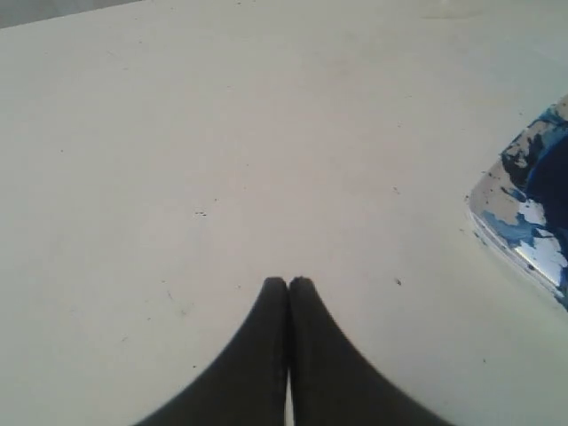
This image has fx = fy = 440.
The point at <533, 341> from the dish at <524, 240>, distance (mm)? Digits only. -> 59
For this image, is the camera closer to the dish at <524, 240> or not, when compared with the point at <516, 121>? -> Yes.
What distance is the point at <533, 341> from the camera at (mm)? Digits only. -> 229
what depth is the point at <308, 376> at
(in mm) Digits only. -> 73
